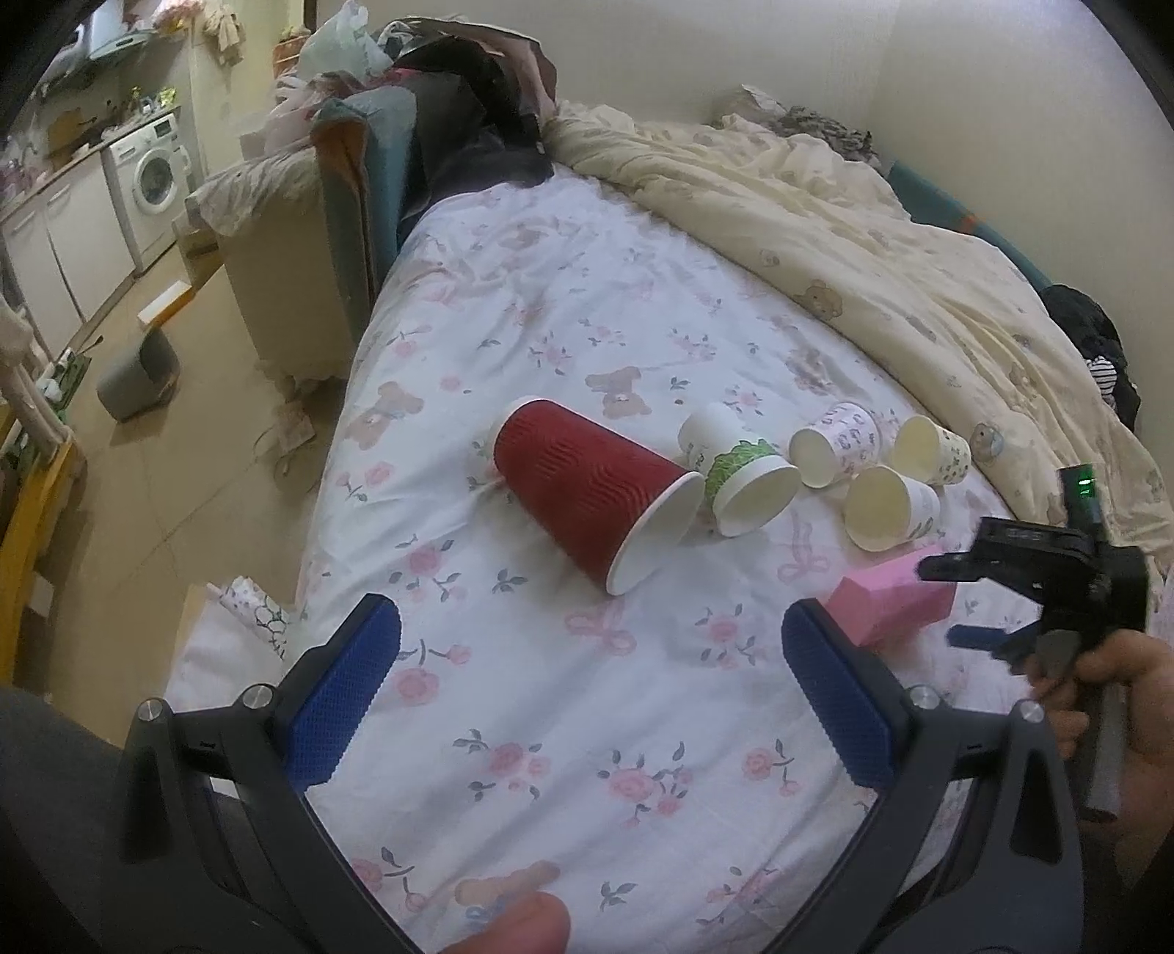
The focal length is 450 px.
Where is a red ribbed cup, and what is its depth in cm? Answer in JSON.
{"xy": [595, 507], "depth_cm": 23.9}
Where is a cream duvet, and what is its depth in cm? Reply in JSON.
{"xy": [881, 243], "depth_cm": 68.3}
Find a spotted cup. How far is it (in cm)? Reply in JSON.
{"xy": [936, 448], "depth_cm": 32.8}
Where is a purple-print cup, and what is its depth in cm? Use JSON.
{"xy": [841, 445], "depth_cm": 32.6}
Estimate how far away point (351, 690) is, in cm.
8.0
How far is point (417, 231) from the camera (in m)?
0.475
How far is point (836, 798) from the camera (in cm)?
19.4
